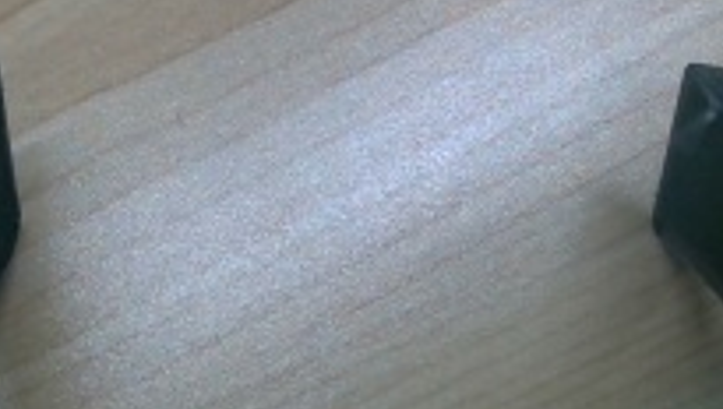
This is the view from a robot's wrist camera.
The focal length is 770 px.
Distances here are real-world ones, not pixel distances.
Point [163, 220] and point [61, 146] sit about 1.8cm from each other.
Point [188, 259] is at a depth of 9.9cm.
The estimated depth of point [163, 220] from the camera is 10.0cm.
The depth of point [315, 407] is 9.5cm.
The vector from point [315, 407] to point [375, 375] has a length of 0.8cm.
